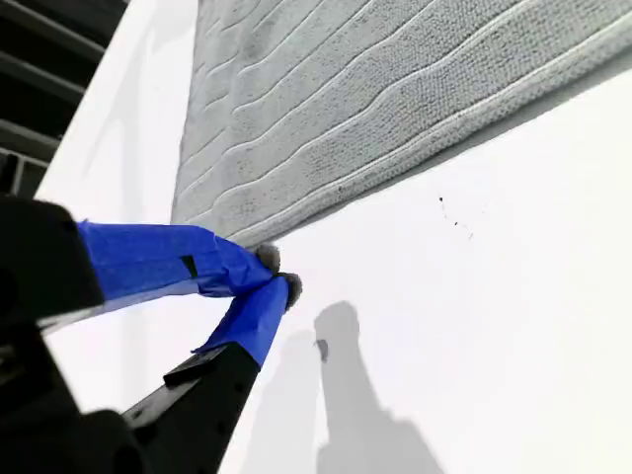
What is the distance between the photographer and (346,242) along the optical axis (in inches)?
6.06

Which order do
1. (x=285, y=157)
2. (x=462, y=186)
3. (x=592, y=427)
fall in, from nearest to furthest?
(x=592, y=427) < (x=462, y=186) < (x=285, y=157)

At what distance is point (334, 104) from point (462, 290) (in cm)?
9.5

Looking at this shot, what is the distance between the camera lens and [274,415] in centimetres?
15.5

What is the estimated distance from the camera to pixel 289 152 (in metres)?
0.194

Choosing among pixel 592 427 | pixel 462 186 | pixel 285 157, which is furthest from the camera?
pixel 285 157

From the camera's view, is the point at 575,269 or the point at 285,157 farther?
the point at 285,157

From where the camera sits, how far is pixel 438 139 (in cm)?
13.2

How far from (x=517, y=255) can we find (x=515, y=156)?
0.027 metres

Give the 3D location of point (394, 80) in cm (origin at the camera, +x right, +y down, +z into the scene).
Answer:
(2.6, -5.3, 15.2)

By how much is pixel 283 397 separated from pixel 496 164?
3.99 inches

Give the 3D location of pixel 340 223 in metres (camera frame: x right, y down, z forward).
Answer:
(0.007, -0.005, 0.159)

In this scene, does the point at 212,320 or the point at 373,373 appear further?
the point at 212,320

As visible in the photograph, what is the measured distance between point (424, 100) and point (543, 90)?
37 millimetres

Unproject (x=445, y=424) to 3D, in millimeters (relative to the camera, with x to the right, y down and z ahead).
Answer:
(31, 46, 111)

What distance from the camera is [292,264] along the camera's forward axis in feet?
0.568

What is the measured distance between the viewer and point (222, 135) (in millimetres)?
256

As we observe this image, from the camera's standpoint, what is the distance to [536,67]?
112 millimetres

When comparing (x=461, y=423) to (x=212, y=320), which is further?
(x=212, y=320)

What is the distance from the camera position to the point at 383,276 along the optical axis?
13.7 centimetres

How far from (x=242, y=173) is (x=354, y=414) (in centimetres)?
13.5

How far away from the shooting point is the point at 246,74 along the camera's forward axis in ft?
0.841

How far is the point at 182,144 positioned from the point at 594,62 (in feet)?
0.841
